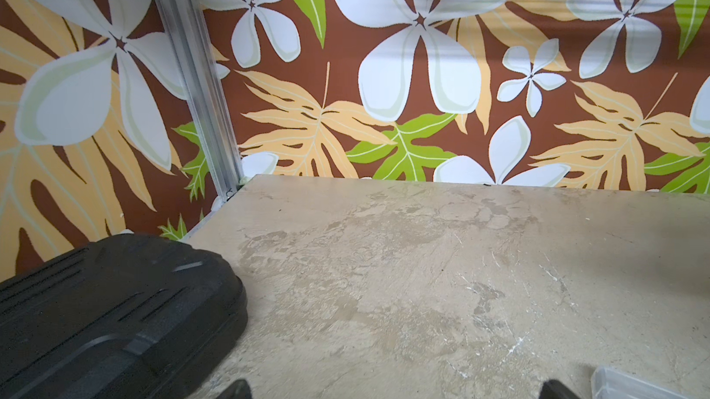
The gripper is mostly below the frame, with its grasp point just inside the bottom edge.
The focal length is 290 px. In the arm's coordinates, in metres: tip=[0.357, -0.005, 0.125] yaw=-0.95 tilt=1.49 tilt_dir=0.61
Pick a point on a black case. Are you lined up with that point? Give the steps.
Black case: pixel (94, 336)
Where the gripper would land if lowered vertically: below the picture
Gap right in the picture ≈ -0.170 m
Gap up in the picture ≈ 0.059 m
Picture right, in the arm's axes = (cos(yaw), sin(yaw)) = (cos(-0.95), sin(-0.95)) = (0.582, -0.813)
Picture up, in the arm's axes = (-sin(yaw), cos(yaw)) = (0.813, 0.582)
Move = gap right × picture right + gap up × picture up = -0.170 × (0.582, -0.813) + 0.059 × (0.813, 0.582) = (-0.051, 0.173) m
Target = tip + move = (0.357, -0.005) + (-0.051, 0.173) = (0.306, 0.168) m
Length of the move = √((-0.051)² + 0.173²) = 0.180 m
Lined up (within 0.02 m)? 0.180 ≥ 0.02, so no
